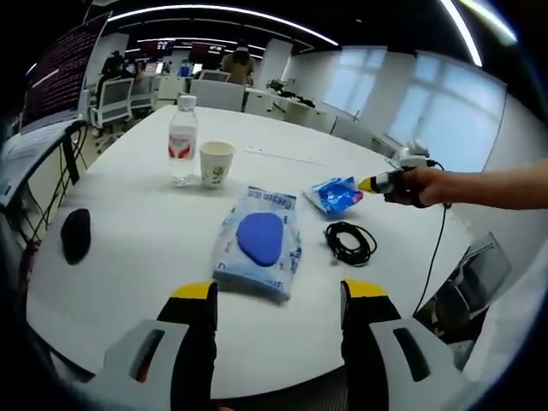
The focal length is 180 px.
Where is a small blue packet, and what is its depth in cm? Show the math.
Pixel: (336, 194)
Opposite edges: (327, 182), (343, 212)
Size in the image = sqrt((343 - 327)**2 + (212 - 182)**2) = 34 px
Physical size ~ 7.9 cm
Depth = focal length * physical size / size in the image = 180 * 7.9 / 34 = 41.8 cm
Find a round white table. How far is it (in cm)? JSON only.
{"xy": [154, 257], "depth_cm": 19.7}
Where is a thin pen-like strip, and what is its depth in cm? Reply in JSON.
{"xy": [282, 156], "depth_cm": 59.7}
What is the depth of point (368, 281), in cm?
28.0
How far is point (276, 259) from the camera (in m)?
0.26
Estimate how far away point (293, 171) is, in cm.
52.6
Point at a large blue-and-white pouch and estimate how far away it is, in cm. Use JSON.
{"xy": [259, 242], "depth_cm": 26.6}
